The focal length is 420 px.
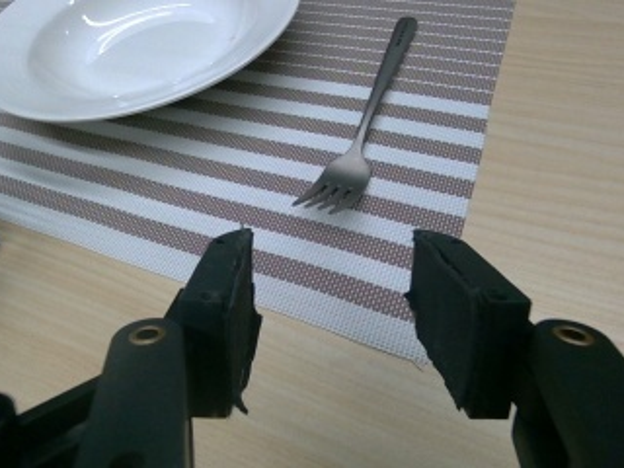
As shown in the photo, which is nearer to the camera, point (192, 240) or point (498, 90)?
point (192, 240)

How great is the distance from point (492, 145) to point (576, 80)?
0.233 feet

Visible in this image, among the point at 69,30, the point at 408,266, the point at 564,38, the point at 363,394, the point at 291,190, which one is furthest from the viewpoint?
the point at 69,30

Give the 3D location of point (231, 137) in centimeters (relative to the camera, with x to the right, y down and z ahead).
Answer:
(-4.6, -5.5, 23.8)

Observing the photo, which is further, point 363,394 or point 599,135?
point 599,135

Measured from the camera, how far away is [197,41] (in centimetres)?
28.5

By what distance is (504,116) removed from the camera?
8.99 inches

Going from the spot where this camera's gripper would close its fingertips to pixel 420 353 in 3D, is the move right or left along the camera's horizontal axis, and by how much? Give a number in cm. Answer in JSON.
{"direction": "right", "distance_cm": 3.6}

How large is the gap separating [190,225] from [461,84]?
0.171 m

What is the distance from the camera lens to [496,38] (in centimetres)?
26.8

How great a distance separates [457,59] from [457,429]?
0.689ft

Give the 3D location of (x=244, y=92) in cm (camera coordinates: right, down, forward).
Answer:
(-4.2, -8.7, 26.0)

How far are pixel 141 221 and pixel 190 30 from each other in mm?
162

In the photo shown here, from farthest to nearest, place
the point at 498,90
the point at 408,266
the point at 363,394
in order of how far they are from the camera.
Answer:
the point at 498,90 > the point at 408,266 > the point at 363,394

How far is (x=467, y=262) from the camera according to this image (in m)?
0.085

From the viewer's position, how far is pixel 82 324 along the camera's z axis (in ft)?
0.592

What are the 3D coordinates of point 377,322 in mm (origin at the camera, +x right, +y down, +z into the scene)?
(26, 35, 170)

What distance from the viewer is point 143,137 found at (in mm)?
246

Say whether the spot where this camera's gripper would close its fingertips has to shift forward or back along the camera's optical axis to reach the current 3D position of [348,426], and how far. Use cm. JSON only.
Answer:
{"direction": "forward", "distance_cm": 3.7}

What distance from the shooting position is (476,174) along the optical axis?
0.207 metres

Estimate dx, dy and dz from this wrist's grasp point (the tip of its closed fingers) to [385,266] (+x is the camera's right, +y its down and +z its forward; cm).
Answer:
(2.7, 0.5, 7.1)

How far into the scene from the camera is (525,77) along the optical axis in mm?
245

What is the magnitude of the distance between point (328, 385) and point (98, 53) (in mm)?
274

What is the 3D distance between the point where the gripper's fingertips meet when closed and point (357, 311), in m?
0.066

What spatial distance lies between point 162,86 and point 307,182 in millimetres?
107

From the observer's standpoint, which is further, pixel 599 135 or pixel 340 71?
pixel 340 71

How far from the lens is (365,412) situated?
0.498ft
